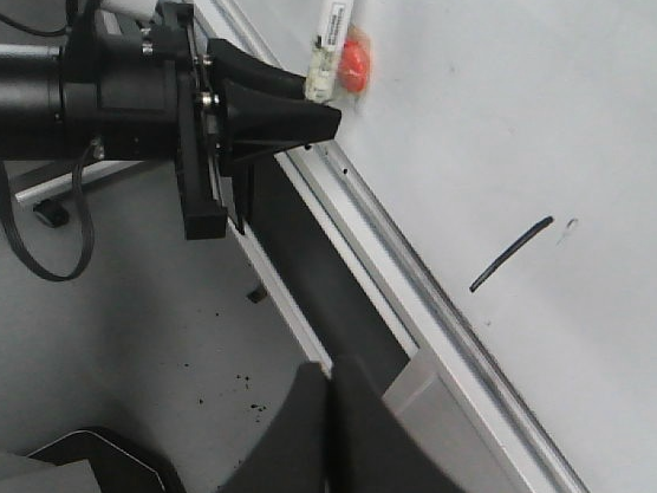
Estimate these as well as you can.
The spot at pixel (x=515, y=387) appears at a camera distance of 31cm.
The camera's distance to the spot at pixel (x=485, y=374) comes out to 33cm.
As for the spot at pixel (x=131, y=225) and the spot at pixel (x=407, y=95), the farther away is the spot at pixel (x=131, y=225).
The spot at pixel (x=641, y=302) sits 21cm from the camera.
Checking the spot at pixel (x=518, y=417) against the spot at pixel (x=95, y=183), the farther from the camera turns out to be the spot at pixel (x=95, y=183).
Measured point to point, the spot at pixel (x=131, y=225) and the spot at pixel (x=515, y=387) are 112cm apart.
